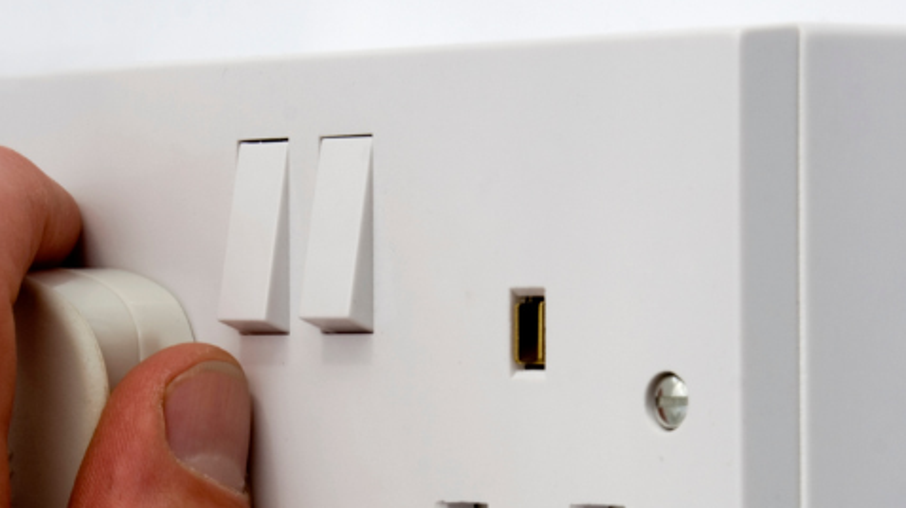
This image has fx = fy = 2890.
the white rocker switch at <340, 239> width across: 8 mm.
